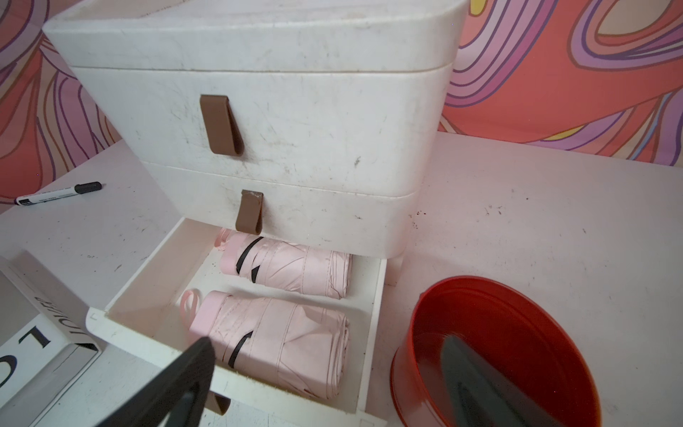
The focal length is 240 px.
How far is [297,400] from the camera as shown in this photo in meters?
0.167

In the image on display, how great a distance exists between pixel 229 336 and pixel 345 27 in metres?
0.242

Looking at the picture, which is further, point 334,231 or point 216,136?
point 334,231

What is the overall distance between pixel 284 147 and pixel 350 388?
216mm

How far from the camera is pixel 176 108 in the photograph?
169mm

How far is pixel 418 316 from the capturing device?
0.587 ft

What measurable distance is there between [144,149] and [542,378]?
349 mm

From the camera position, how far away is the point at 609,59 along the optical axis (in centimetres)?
35.9

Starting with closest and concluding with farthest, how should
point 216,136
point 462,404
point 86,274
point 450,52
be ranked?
point 462,404, point 450,52, point 216,136, point 86,274

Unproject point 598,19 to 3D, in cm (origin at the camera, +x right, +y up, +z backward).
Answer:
(38.5, 25.8, -34.2)

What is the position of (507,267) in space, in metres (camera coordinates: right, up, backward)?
(0.218, -0.063, -0.293)

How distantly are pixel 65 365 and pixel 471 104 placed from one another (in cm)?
69.1

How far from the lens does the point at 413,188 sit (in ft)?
0.541

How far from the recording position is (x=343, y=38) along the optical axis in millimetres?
110

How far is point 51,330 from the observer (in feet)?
0.805

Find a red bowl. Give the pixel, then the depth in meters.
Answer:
(498,333), 0.188 meters

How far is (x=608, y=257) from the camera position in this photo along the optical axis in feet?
0.953

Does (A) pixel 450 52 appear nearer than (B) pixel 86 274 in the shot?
Yes
